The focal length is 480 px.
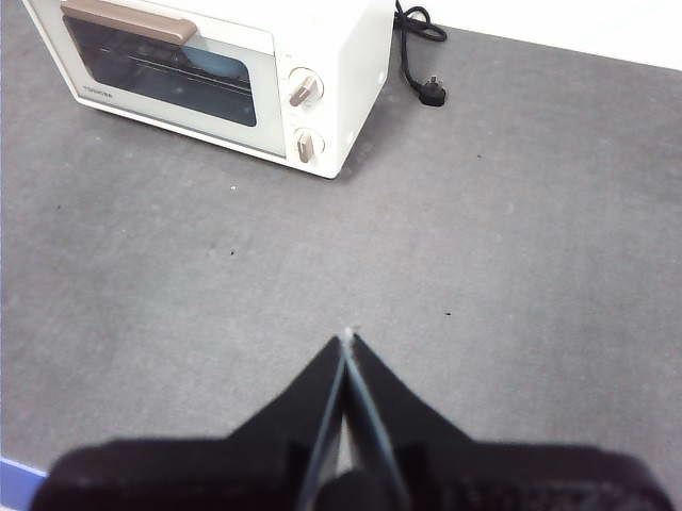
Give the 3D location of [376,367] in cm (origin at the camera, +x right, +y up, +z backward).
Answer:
(0.6, -2.5, -10.6)

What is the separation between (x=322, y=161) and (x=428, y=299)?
200 mm

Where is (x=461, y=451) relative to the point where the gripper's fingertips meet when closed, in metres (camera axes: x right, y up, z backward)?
(0.013, 0.002, 0.077)

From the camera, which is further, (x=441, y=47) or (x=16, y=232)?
(x=441, y=47)

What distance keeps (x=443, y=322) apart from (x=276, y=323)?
0.574ft

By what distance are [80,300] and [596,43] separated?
825 mm

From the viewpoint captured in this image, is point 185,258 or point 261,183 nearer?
point 185,258

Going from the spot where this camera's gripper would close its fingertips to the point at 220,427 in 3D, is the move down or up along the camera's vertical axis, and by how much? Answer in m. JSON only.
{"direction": "down", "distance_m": 0.131}

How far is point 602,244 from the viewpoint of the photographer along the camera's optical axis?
568 mm

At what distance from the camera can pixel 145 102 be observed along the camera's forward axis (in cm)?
59.2

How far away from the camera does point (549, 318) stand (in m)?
0.511

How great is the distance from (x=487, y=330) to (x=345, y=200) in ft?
0.744

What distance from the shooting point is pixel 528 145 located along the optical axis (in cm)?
65.9

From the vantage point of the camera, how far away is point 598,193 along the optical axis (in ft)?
2.013

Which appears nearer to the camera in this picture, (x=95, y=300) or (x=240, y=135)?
(x=95, y=300)

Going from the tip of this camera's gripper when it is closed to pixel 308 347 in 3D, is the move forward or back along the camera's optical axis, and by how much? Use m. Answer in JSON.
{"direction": "forward", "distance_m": 0.349}

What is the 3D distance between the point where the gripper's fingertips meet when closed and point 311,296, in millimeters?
383

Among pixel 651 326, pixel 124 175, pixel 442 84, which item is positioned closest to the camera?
pixel 651 326

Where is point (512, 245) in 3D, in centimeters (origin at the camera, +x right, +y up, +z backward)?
(19.0, 1.0, -56.3)

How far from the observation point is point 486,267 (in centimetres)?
54.4

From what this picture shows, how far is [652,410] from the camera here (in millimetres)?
462

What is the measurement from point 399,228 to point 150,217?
0.291 m

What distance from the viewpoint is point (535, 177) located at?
62.5cm

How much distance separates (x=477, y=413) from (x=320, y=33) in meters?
0.378

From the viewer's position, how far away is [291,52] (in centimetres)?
44.5

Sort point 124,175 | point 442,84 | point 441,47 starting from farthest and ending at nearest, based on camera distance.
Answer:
point 441,47 > point 442,84 > point 124,175

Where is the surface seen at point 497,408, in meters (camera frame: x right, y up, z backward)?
(0.140, -0.147, -0.457)
